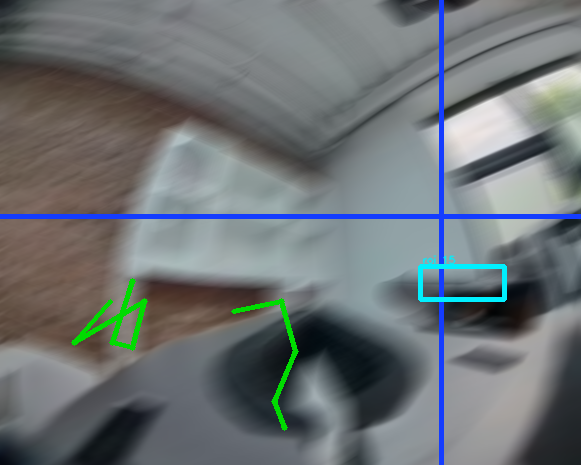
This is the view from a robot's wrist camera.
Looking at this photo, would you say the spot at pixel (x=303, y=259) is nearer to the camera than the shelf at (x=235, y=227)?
nope
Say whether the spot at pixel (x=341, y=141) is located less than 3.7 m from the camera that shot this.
yep
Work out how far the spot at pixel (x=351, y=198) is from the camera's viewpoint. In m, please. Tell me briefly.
1.377 m.
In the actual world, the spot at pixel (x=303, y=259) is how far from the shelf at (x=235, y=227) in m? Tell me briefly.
Just about 0.525 m.
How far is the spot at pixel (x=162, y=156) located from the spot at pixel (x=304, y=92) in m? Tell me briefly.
About 1.429 m, straight-line.
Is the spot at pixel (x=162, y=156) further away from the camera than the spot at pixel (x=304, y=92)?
nope
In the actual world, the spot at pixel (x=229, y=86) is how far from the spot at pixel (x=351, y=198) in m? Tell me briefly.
Roughly 1.310 m in a straight line.
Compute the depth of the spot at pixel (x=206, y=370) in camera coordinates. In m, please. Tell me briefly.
Roughly 0.046 m.
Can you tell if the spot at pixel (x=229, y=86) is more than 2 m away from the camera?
nope
